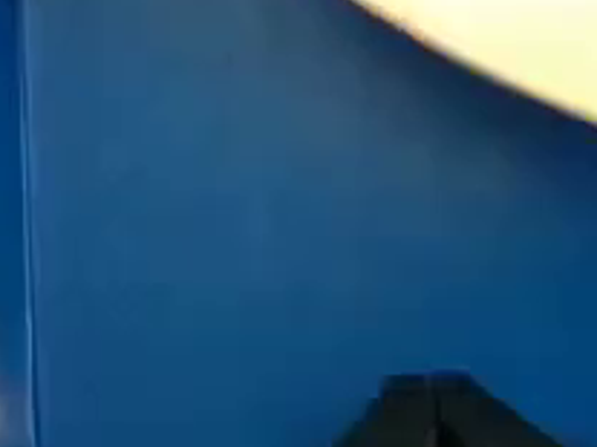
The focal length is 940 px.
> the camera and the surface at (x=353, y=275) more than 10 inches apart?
No
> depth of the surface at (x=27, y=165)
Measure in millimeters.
Roughly 145 millimeters
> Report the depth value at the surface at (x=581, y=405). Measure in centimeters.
Roughly 12.3 centimeters
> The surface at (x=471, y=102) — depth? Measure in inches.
Roughly 5.0 inches
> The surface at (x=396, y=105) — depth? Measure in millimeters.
Roughly 130 millimeters
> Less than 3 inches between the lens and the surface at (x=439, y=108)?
No
